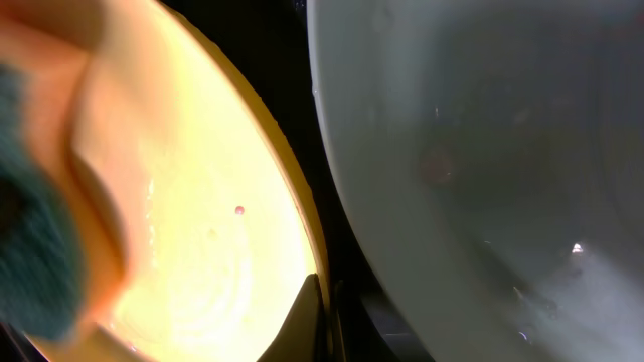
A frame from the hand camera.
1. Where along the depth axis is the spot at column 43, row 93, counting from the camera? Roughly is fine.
4 inches
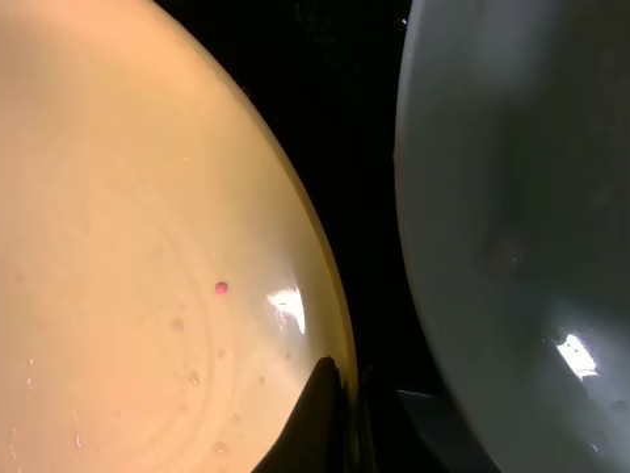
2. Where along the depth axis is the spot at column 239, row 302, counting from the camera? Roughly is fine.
4 inches
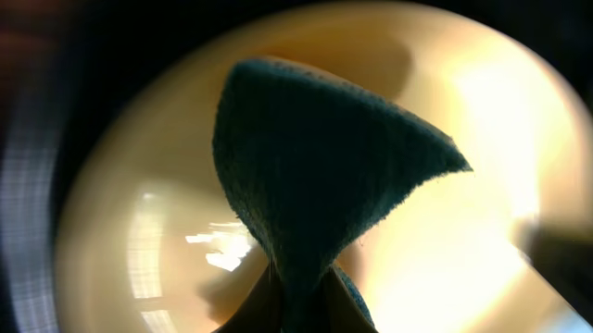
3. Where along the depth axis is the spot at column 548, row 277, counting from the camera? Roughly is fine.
5 inches
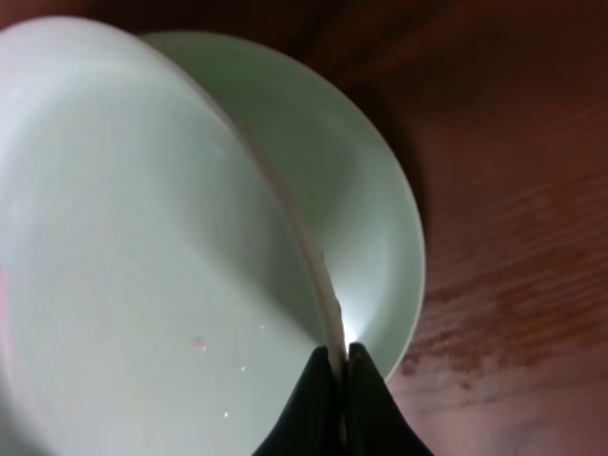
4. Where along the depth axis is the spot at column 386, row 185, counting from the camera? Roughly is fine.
7 inches
